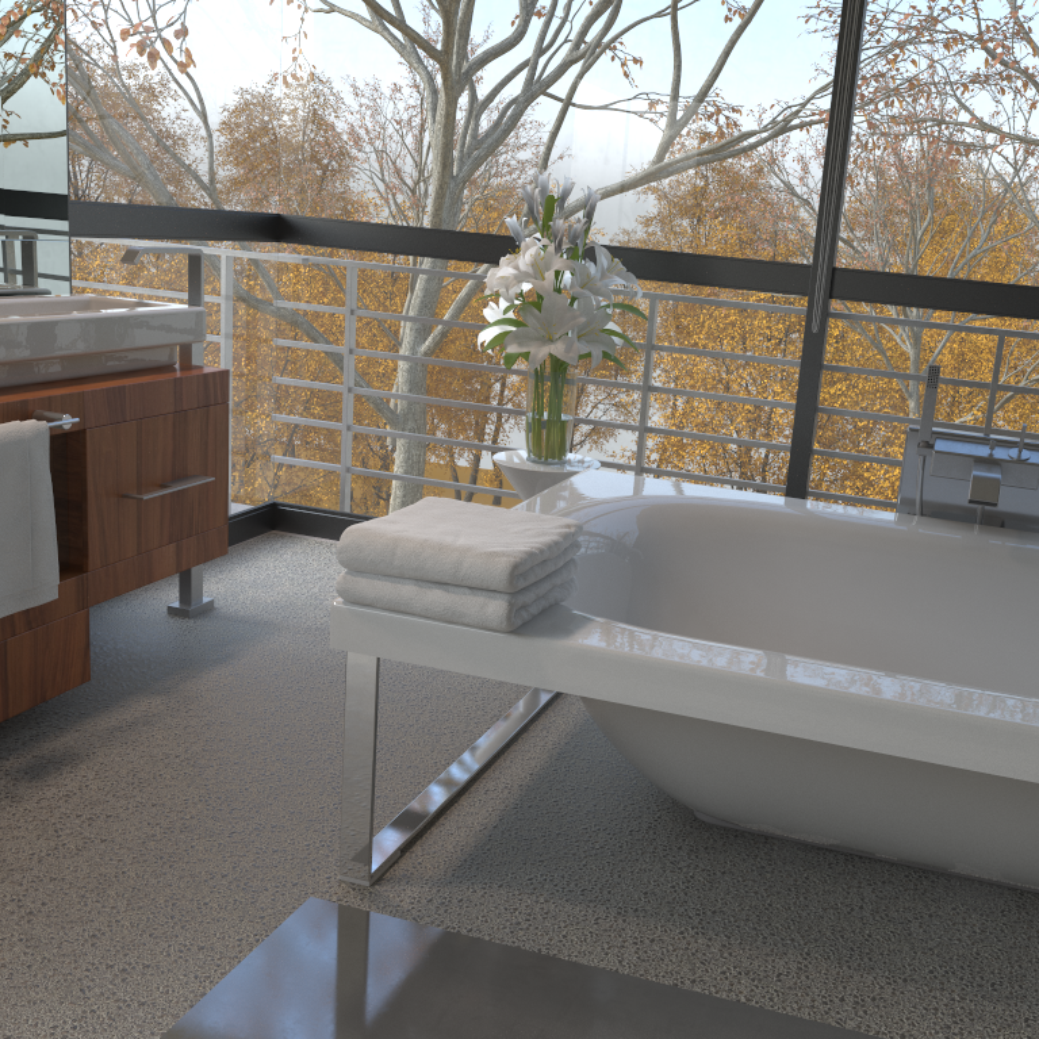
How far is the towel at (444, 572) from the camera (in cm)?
203.7
